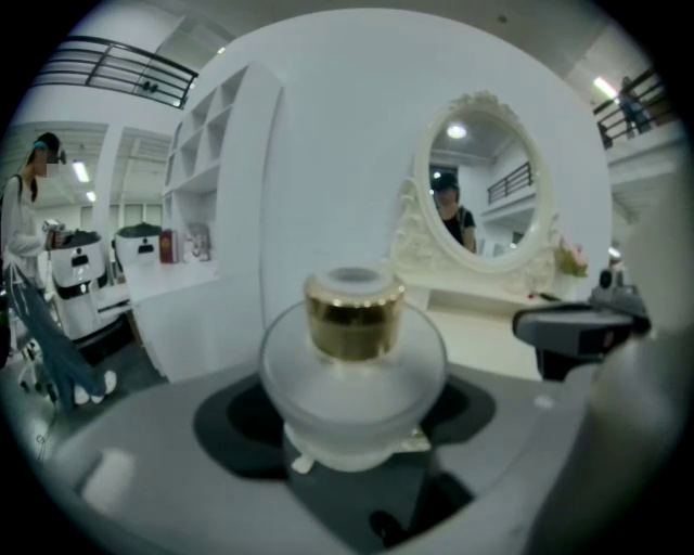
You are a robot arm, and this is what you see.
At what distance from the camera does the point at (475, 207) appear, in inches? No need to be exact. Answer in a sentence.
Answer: Along the camera's viewing axis, the point at (475, 207) is 18in out.
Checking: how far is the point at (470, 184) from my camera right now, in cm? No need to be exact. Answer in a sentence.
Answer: Along the camera's viewing axis, the point at (470, 184) is 45cm out.
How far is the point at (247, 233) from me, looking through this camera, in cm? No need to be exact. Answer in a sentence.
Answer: Along the camera's viewing axis, the point at (247, 233) is 71cm out.
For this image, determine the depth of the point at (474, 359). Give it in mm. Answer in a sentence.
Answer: The estimated depth of the point at (474, 359) from the camera is 264mm.
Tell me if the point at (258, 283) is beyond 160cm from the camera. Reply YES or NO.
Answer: NO.
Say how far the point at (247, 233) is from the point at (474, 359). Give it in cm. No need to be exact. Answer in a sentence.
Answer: The direct distance between the point at (247, 233) and the point at (474, 359) works out to 95cm.
